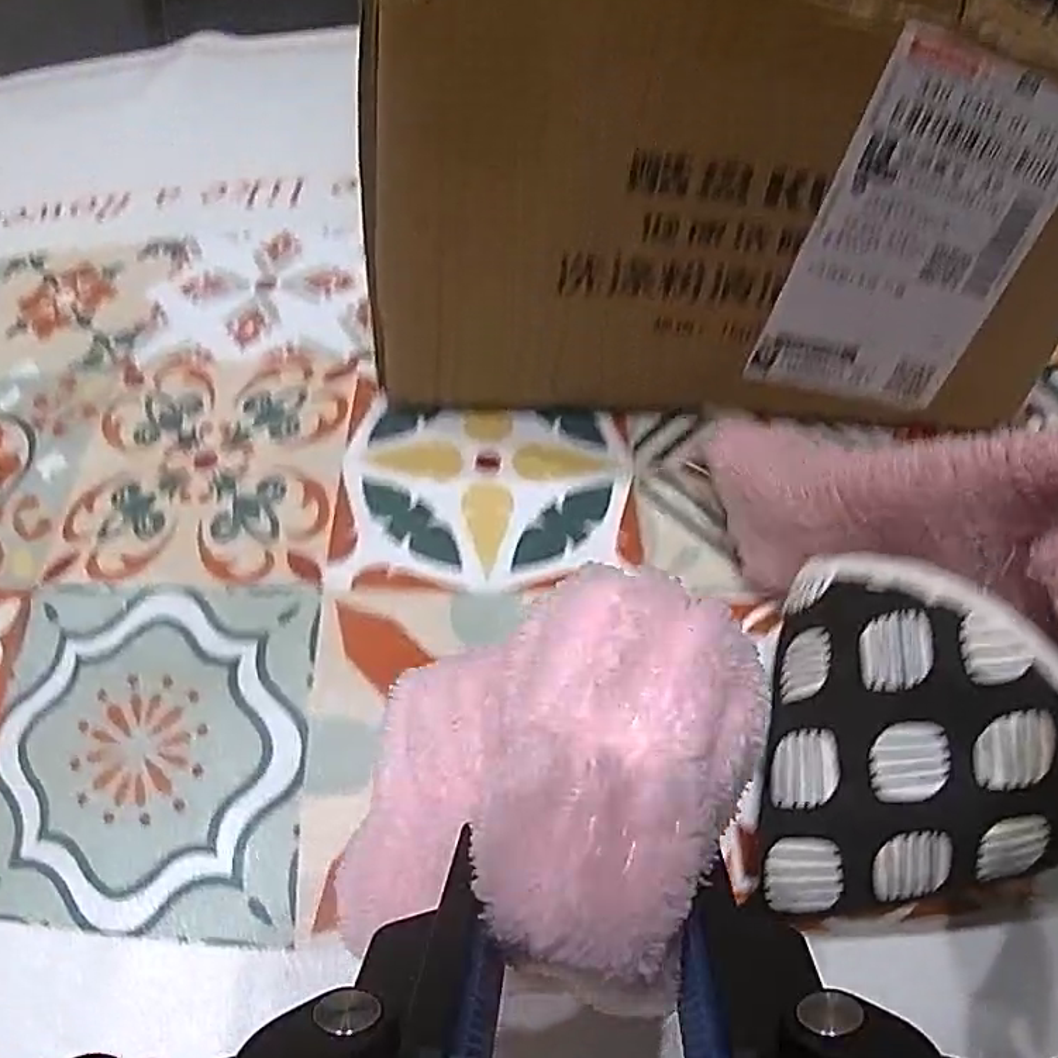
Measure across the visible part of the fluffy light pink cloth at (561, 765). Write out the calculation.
True size ≈ 4.8 cm
Endpoints: (505, 945), (623, 572)
Size in pixels = √((623 − 505)² + (945 − 572)²) = 391 px
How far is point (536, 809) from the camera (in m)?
0.095
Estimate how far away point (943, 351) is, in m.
0.261
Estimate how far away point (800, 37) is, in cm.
16.8
